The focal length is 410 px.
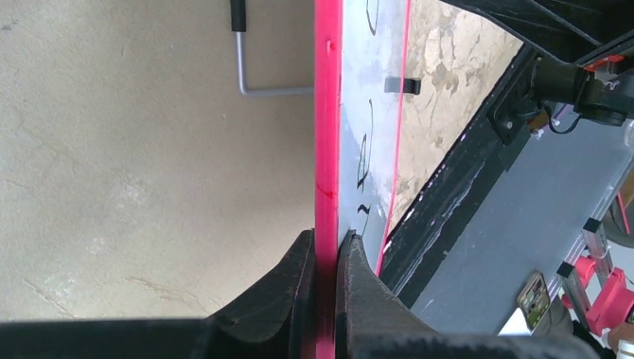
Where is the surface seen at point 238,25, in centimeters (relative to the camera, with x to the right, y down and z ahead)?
(-5.3, -10.6, 28.2)

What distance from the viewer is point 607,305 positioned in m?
0.940

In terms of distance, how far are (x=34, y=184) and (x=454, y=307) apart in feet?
1.748

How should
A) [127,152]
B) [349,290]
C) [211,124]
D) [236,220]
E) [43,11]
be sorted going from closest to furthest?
[349,290] < [43,11] < [127,152] < [211,124] < [236,220]

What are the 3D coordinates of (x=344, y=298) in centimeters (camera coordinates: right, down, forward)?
(0.6, 2.6, 8.7)

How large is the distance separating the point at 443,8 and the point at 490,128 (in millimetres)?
177

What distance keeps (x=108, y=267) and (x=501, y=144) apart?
1.515 feet

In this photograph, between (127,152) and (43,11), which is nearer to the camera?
(43,11)

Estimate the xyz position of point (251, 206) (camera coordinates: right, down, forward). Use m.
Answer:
(-0.053, 0.022, 0.338)

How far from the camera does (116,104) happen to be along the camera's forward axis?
25.9 cm

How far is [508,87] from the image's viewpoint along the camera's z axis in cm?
48.5

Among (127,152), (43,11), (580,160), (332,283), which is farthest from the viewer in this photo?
(580,160)

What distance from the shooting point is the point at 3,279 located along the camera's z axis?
0.257 m

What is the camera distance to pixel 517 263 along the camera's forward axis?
2.189 feet

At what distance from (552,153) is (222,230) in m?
0.537

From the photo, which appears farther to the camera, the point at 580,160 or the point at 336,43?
the point at 580,160

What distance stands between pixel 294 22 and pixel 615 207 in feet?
3.513

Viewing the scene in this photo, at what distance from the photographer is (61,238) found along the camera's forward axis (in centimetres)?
26.7

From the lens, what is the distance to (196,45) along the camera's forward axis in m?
0.274

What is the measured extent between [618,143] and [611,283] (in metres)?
0.398

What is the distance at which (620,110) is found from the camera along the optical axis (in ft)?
1.376

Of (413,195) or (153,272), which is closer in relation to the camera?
(153,272)

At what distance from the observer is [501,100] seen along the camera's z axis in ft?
1.583
